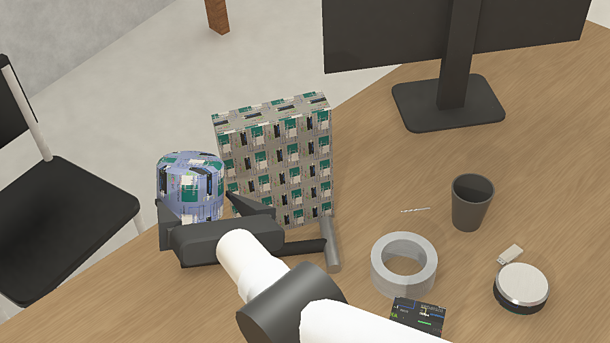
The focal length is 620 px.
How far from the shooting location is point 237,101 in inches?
114.12

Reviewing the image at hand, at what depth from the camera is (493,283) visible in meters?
1.03

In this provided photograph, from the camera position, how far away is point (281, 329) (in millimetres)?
518

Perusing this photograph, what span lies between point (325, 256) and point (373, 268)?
93mm

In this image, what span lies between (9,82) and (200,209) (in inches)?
49.16

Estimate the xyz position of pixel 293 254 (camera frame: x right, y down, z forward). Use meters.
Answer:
(-0.021, 0.147, 1.095)

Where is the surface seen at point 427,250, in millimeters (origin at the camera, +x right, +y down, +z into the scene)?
(205, 132, 1042)

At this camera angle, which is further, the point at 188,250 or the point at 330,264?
the point at 330,264

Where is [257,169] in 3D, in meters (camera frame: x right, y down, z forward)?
(-0.078, -0.003, 1.022)

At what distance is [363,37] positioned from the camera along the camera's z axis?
1221mm

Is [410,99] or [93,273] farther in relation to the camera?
[410,99]

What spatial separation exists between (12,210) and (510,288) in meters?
1.48

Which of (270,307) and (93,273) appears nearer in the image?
(270,307)

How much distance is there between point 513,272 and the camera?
1.02 m

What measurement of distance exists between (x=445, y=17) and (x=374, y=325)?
2.834 feet

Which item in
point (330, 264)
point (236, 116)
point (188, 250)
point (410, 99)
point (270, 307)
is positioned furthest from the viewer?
point (410, 99)

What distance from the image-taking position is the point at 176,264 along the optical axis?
1107mm

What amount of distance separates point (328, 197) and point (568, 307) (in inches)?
17.19

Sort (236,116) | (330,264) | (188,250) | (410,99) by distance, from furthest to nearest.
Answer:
(410,99), (330,264), (236,116), (188,250)

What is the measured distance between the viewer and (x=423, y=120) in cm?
133.3

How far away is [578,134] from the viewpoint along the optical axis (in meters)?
1.29

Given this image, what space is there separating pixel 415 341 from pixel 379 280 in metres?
0.55

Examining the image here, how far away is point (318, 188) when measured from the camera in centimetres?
109.7
